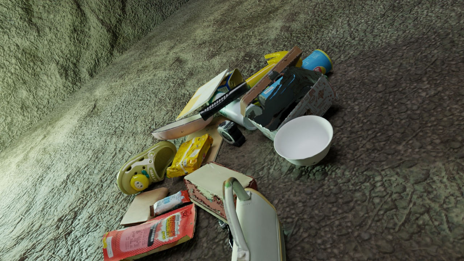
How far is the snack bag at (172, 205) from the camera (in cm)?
78.6
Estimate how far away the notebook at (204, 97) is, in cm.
105.9
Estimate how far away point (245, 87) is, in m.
0.88
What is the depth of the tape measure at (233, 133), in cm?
86.4
